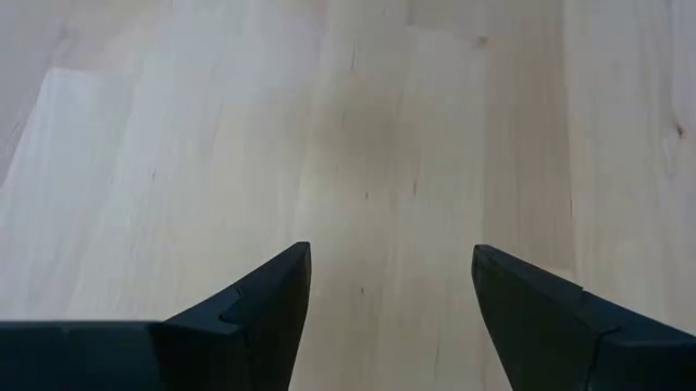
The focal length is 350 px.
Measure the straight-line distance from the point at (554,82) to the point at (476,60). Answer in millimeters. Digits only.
46
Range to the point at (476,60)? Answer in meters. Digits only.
0.200
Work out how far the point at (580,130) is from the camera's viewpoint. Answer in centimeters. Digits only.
19.2
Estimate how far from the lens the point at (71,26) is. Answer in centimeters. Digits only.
19.1
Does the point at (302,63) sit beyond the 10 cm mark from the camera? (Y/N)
Y
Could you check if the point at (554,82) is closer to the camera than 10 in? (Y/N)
Y
